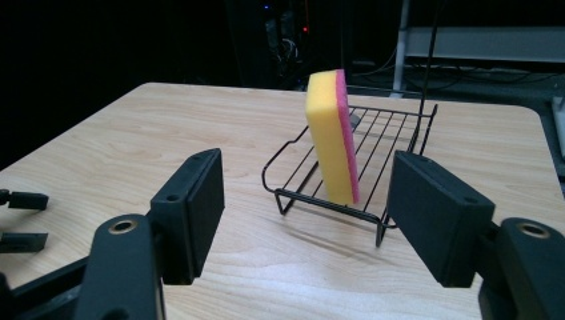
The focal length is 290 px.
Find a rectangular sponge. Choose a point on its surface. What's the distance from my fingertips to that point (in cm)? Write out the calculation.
Where the fingertips would meet: at (304, 182), depth ~ 11.2 cm
Rectangular sponge: at (327, 94), depth ~ 22.9 cm
Ahead = object depth - fingertip depth = 22.9 - 11.2 = 11.7 cm
Right of the fingertips ~ 2.7 cm
Down from the fingertips ~ -6.1 cm
Total distance = sqrt(ahead**2 + right**2 + down**2) = sqrt(11.7**2 + 2.7**2 + (-6.1)**2) = 13.5 cm
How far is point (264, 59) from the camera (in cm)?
167.0
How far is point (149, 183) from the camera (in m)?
0.42
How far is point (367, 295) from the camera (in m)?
0.24
